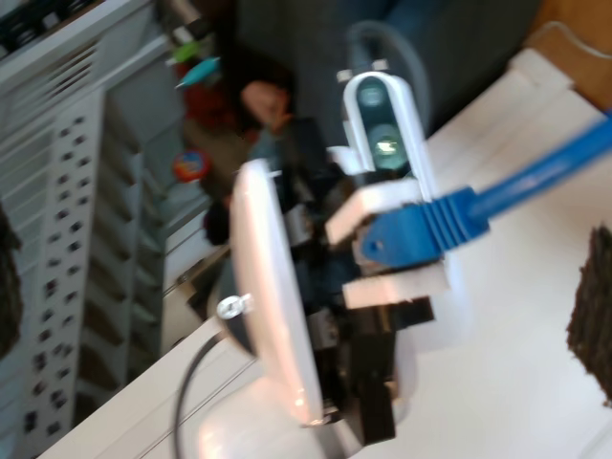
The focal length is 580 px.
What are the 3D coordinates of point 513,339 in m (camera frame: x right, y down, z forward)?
(0.573, 0.322, 1.680)

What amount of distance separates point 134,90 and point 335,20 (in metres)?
3.076

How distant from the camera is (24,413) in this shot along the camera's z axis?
2.704 m

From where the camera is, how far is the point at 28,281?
3.281 meters

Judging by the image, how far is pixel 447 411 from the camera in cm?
159.6

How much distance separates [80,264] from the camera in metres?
3.285

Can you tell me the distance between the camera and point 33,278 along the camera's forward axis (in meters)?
3.276

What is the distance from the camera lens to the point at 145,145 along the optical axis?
452.6 cm

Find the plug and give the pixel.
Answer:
(422, 234)

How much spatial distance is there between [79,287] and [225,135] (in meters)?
1.328

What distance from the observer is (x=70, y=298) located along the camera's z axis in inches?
123.72

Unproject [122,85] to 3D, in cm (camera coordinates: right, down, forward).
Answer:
(-123.0, -91.9, 379.4)

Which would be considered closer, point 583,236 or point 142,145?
point 583,236

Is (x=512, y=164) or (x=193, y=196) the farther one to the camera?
(x=193, y=196)

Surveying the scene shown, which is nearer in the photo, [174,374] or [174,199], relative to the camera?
[174,374]

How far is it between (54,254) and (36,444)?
110.1 centimetres

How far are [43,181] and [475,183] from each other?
284.5 centimetres

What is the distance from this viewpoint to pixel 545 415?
1585mm
